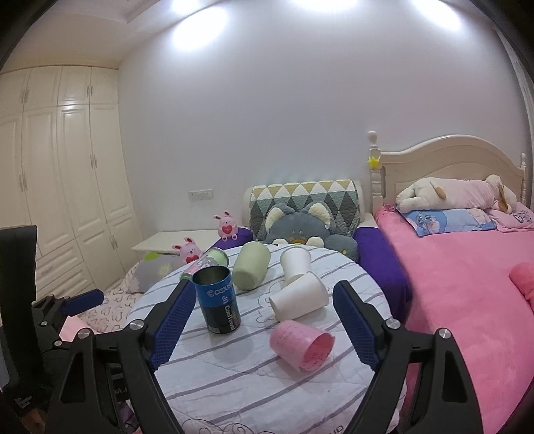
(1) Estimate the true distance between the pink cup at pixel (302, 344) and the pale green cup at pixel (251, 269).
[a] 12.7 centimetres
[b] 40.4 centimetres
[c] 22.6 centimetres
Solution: c
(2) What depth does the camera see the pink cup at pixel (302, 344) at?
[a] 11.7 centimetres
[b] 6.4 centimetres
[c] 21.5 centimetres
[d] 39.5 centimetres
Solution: c
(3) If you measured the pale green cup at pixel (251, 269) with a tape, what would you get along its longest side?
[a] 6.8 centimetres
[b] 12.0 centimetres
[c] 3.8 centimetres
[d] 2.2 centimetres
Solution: b
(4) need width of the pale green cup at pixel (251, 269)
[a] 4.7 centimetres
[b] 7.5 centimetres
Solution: b
